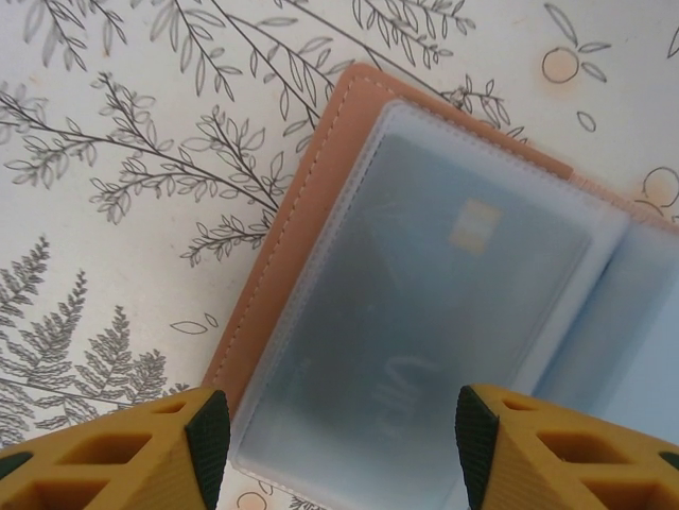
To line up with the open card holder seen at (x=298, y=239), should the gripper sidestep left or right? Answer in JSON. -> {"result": "left"}
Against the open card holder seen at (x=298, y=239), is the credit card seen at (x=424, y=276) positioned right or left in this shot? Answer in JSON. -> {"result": "right"}
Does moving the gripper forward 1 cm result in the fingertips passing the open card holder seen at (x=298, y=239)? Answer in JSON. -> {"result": false}
